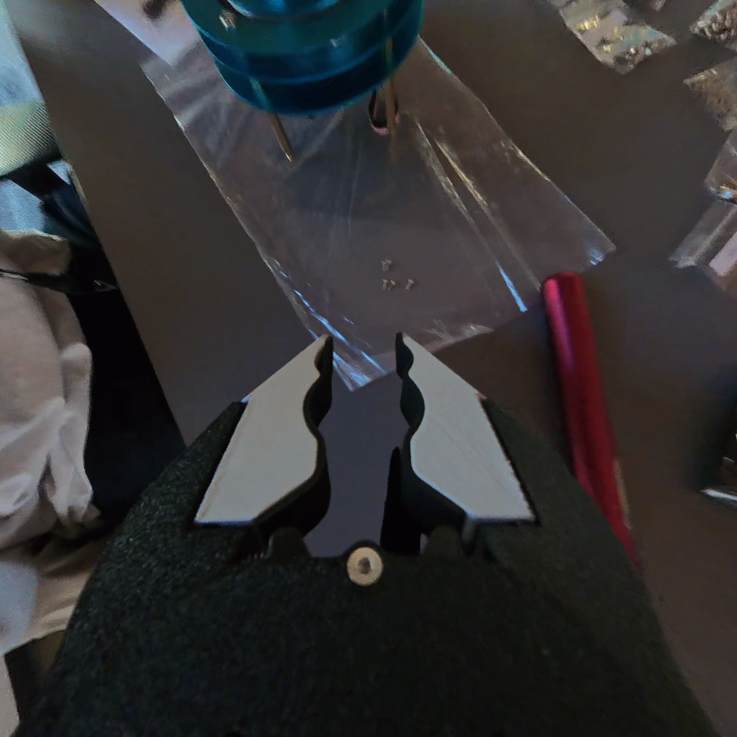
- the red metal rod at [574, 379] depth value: 0.156 metres
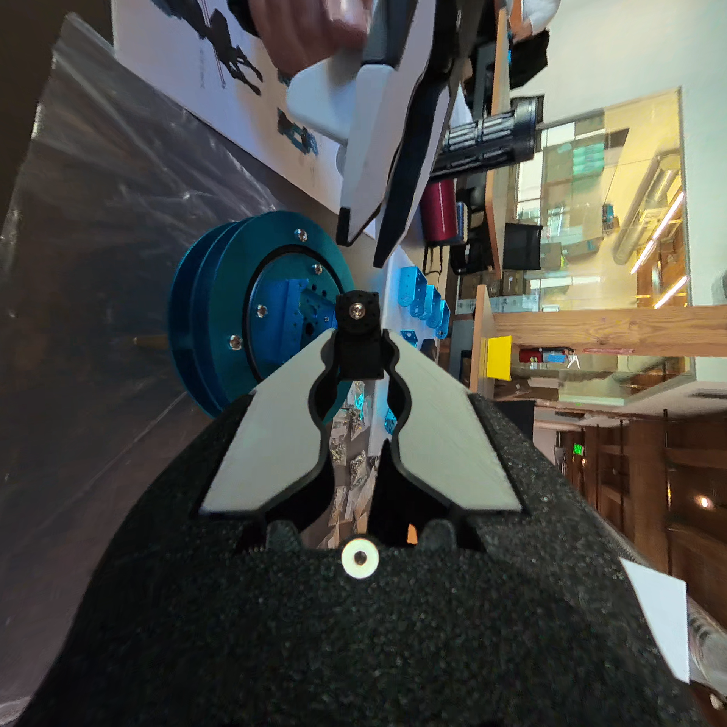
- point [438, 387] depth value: 0.096 metres
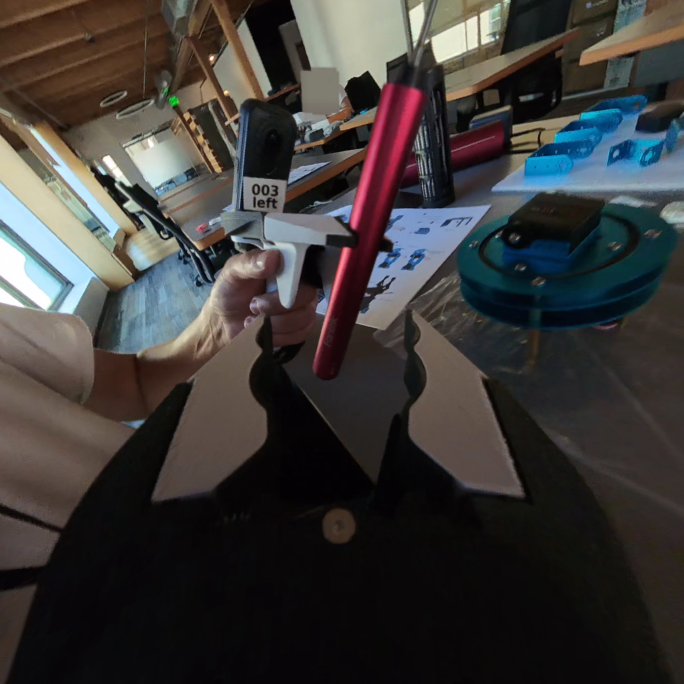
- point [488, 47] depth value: 3.579 metres
